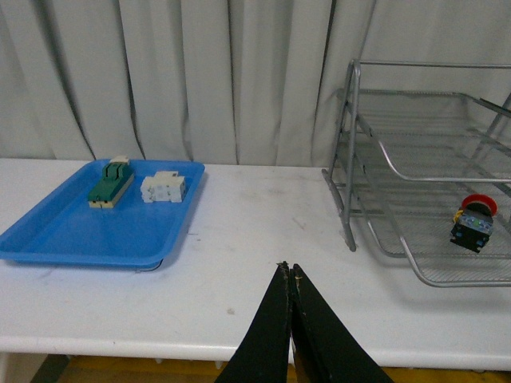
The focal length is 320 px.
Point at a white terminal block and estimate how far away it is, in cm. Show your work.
Position in the image: (165, 187)
Opposite edges: (140, 186), (184, 186)
Apparent size = 184 - 140 = 44 px
True size ~ 8.6 cm
Distance = focal length * true size / apparent size = 320 * 8.6 / 44 = 62.5 cm
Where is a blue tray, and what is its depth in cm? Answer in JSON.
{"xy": [62, 231], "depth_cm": 52.9}
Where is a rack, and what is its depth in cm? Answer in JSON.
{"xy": [451, 163], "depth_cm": 61.8}
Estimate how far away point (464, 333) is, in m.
0.378
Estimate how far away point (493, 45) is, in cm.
59.2
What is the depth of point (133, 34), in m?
0.588
